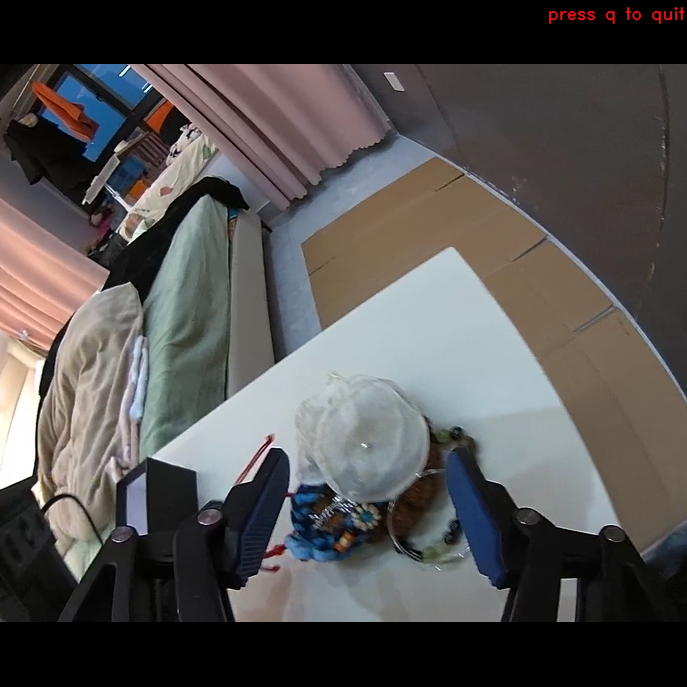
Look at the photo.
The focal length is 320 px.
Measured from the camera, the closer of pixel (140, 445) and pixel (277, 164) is pixel (140, 445).
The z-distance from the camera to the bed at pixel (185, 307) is 65.5 cm.
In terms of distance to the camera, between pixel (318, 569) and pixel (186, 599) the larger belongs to pixel (318, 569).
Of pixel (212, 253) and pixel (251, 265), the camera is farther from pixel (251, 265).
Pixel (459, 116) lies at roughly 68.5 cm from the camera.
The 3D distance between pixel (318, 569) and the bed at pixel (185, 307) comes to 63.5 cm.
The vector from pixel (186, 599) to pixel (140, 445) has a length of 49.1 cm.
